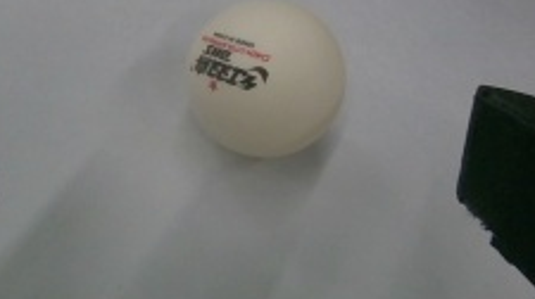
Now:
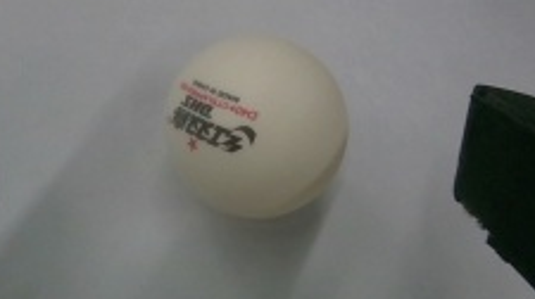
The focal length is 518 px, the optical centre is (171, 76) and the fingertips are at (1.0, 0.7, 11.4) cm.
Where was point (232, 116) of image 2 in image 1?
[248, 59]
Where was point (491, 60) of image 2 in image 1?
[473, 42]
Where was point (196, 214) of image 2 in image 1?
[212, 160]
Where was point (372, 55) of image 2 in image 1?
[366, 34]
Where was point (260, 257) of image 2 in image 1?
[270, 196]
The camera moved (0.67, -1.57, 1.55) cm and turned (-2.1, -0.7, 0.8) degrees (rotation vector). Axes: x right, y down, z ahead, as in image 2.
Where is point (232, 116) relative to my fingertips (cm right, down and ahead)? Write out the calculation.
Match in image 1: (248, 59)
Lens distortion: small
Without the rotation = (248, 59) rotated by (2.1, 0.7, -0.8) degrees = (254, 39)
Parallax in y = 39 − 116 = -77 px
Pixels from centre = 39 − 76 = -37 px
Depth = (focal length × move down − pixels from centre × move ahead) ÷ parallax = (518 × (-1.57) − (-37) × 1.55) ÷ (-77) = (-813.26 − (-57.35)) ÷ (-77) = -755.91 ÷ (-77) = 9.8 cm
Right of the camera = (x − centre x) × depth ÷ focal length = (232 − 171) × 9.8 ÷ 518 = 1.2 cm
Down from the camera = (y − centre y) × depth ÷ focal length = (116 − 76) × 9.8 ÷ 518 = 0.8 cm
Offset = (right, down, depth) − fingertips = (1.2, 0.8, 9.8) − (1.0, 0.7, 11.4) = (0.2, 0.1, -1.6) cm
Between the fingers? yes
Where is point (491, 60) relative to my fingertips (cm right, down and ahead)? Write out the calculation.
Match in image 1: (473, 42)
Lens distortion: small
Without the rotation = (473, 42) rotated by (2.1, 0.7, -0.8) degrees = (482, 18)
Parallax in y = 18 − 60 = -42 px
Pixels from centre = 18 − 76 = -58 px
Depth = (focal length × move down − pixels from centre × move ahead) ÷ parallax = (518 × (-1.57) − (-58) × 1.55) ÷ (-42) = (-813.26 − (-89.9)) ÷ (-42) = -723.36 ÷ (-42) = 17.2 cm
Right of the camera = (x − centre x) × depth ÷ focal length = (491 − 171) × 17.2 ÷ 518 = 10.6 cm
Down from the camera = (y − centre y) × depth ÷ focal length = (60 − 76) × 17.2 ÷ 518 = -0.5 cm
Offset = (right, down, depth) − fingertips = (10.6, -0.5, 17.2) − (1.0, 0.7, 11.4) = (9.6, -1.2, 5.8) cm
Between the fingers? no
